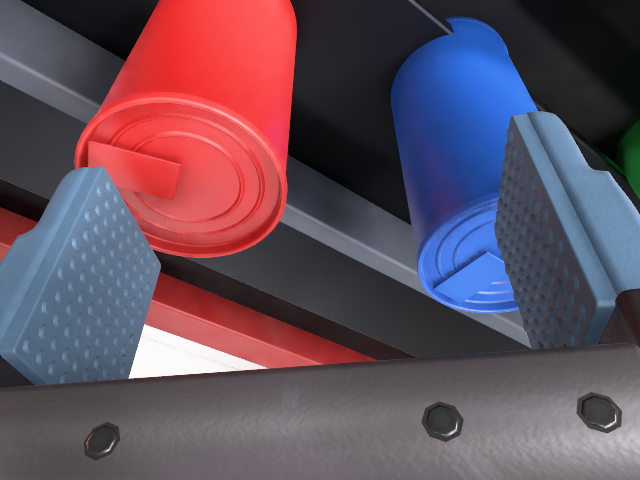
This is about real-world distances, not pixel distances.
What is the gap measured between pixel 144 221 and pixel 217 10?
0.070m

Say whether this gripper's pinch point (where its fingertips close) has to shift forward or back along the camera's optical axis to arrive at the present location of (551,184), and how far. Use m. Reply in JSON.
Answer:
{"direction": "back", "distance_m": 0.036}

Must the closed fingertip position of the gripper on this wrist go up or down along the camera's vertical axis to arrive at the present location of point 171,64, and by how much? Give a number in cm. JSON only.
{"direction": "up", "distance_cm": 3.6}

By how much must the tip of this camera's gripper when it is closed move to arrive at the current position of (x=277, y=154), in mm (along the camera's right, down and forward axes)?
(-9, -13, 4)

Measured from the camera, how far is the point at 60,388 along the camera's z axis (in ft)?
0.236

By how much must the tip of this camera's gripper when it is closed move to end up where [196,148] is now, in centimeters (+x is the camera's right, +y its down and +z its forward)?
(-3.1, -1.4, 0.5)

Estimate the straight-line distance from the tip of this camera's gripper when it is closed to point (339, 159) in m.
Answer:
0.135

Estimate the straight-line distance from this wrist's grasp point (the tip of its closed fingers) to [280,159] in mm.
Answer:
15

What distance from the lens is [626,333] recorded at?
0.242ft

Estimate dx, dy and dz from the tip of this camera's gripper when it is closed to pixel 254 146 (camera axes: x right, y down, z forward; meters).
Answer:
(-0.015, -0.015, 0.004)

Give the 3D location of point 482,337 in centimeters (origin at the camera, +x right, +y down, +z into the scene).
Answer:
(12.2, 7.3, 38.2)

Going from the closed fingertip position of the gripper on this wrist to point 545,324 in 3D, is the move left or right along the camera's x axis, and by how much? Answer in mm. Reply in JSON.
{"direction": "right", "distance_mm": 47}

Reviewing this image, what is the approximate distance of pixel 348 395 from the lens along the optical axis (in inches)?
2.54

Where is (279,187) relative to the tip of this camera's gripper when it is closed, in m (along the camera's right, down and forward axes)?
(-0.009, -0.005, 0.014)

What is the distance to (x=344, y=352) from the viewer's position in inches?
16.40

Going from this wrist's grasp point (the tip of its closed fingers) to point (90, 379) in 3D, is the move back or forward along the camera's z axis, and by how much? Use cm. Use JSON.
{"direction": "back", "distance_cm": 2.4}

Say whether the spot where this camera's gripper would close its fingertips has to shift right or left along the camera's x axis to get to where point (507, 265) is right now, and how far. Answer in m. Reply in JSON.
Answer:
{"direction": "right", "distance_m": 0.049}

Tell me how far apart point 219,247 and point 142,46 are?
64mm

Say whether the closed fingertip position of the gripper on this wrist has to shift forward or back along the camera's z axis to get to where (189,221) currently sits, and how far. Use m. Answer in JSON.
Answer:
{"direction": "forward", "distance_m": 0.024}

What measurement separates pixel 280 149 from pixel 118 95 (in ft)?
0.144
